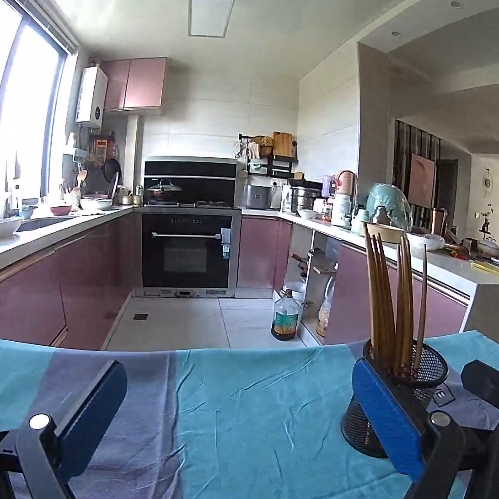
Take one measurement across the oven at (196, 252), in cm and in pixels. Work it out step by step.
Real span ≈ 79.8 cm
Opposite edges: (141, 250), (237, 255)
Span in pixels = √((237 − 141)² + (255 − 250)²) = 96 px
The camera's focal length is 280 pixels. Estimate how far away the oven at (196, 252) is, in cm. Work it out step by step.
Depth = focal length × real span ÷ span in pixels = 280 × 79.8 ÷ 96 = 232.8 cm
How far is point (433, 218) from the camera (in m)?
1.115
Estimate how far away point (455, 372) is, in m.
0.317
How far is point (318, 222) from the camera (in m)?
1.595
